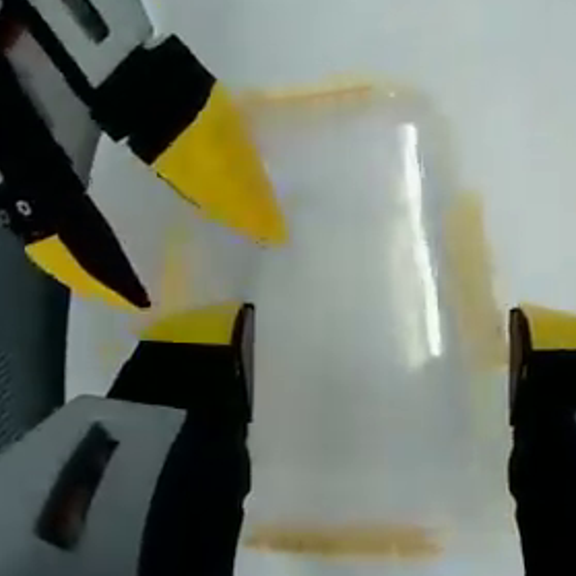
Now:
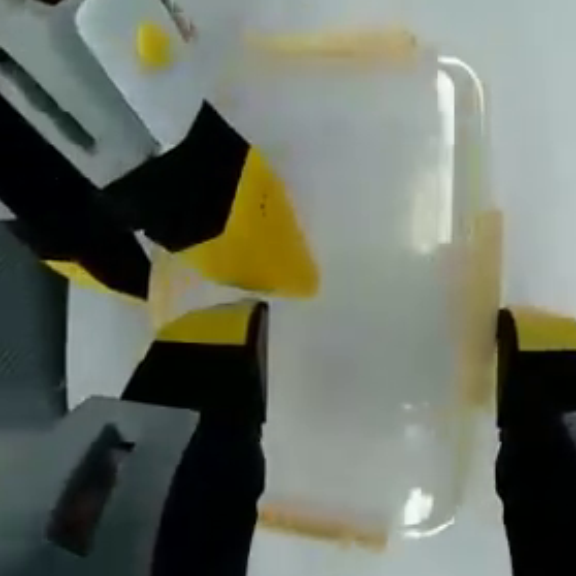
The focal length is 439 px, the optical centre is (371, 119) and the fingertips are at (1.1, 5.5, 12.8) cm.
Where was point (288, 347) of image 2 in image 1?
[277, 363]
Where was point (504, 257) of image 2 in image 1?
[492, 268]
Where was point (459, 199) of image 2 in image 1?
[437, 222]
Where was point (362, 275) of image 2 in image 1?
[349, 298]
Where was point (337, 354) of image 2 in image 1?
[330, 376]
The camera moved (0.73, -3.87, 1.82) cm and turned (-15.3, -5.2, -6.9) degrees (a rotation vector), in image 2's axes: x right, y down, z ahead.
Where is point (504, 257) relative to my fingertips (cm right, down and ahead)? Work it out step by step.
Same point in image 1: (492, 268)
Lens distortion: large, but it mostly cancels out here
Without the rotation = (492, 268) rotated by (15.3, 5.2, 6.9) degrees = (516, 163)
Disparity in y = 163 − 257 = -94 px
Pixels from centre = 163 − 119 = 44 px
Depth = (focal length × move down − pixels from centre × move ahead) / disparity = (439 × (-3.87) − 44 × 1.82) / (-94) = (-1698.93 − 80.08) / (-94) = -1779.01 / (-94) = 18.9 cm
Right of the camera ≈ 6.2 cm
Down from the camera ≈ 6.4 cm
Offset = (right, down, depth) − fingertips = (6.2, 6.4, 18.9) − (1.1, 5.5, 12.8) = (5.1, 0.9, 6.1) cm
Is that point where the fingertips would close? no
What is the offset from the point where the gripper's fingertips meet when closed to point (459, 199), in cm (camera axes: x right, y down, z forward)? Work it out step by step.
Same point in image 1: (437, 222)
Lens distortion: small
Without the rotation = (437, 222) rotated by (15.3, 5.2, 6.9) degrees = (470, 113)
Disparity in y = 113 − 199 = -86 px
Pixels from centre = 113 − 119 = -6 px
Depth = (focal length × move down − pixels from centre × move ahead) / disparity = (439 × (-3.87) − (-6) × 1.82) / (-86) = (-1698.93 − (-10.92)) / (-86) = -1688.01 / (-86) = 19.6 cm
Right of the camera ≈ 4.1 cm
Down from the camera ≈ 3.7 cm
Offset = (right, down, depth) − fingertips = (4.1, 3.7, 19.6) − (1.1, 5.5, 12.8) = (3.0, -1.8, 6.8) cm
Is that point where the fingertips would close? no
